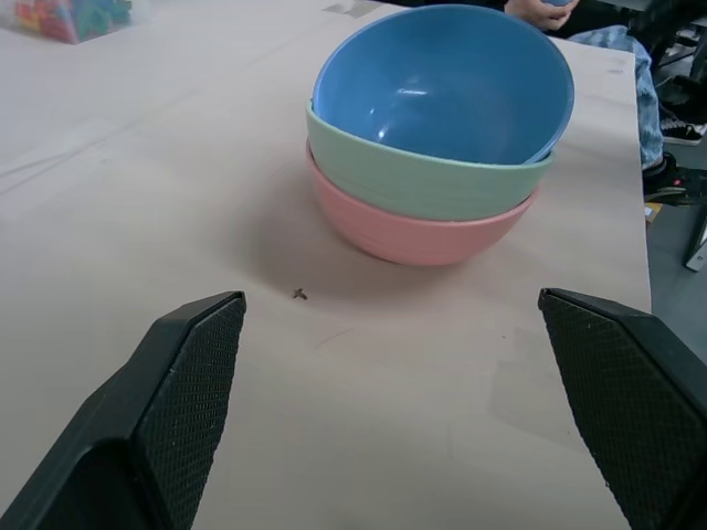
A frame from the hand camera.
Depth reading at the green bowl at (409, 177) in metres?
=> 0.183
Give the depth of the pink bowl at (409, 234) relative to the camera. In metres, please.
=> 0.203
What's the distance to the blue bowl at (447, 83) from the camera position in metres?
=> 0.273
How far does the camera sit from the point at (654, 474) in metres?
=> 0.064
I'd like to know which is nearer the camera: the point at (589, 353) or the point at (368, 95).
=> point at (589, 353)
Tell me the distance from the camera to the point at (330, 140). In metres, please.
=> 0.197
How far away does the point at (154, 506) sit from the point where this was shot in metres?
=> 0.061
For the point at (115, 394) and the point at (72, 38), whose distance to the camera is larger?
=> point at (72, 38)
